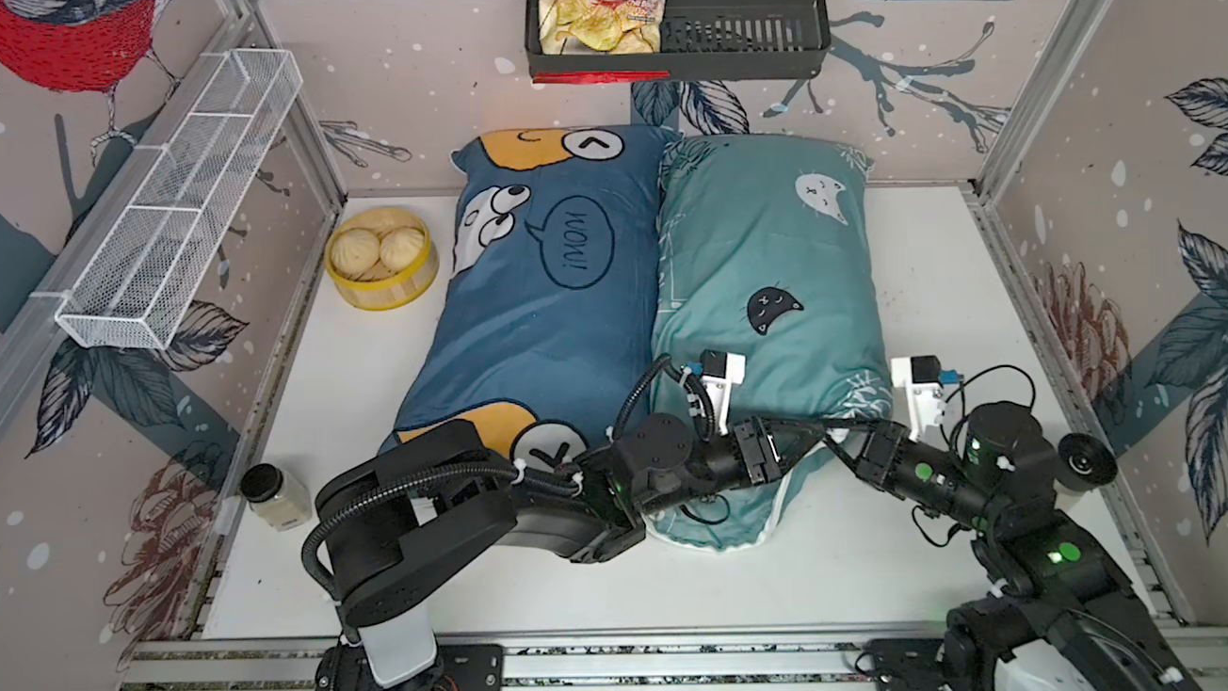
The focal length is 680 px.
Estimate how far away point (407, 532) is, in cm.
47.2
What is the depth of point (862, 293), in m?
0.930
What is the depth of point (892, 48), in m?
1.082
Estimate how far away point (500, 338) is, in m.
0.874
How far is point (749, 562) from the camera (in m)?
0.829
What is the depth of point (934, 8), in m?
1.023
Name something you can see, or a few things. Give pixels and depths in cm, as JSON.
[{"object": "small black-lidded jar", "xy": [264, 480], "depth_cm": 79.8}, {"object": "black round knob", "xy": [1081, 461], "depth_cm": 78.9}, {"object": "white wire mesh shelf", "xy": [121, 297], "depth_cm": 70.6}, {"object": "yellow tub of biscuits", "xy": [379, 259], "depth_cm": 108.6}]
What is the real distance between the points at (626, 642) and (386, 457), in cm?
44.2
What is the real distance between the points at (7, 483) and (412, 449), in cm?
38.6
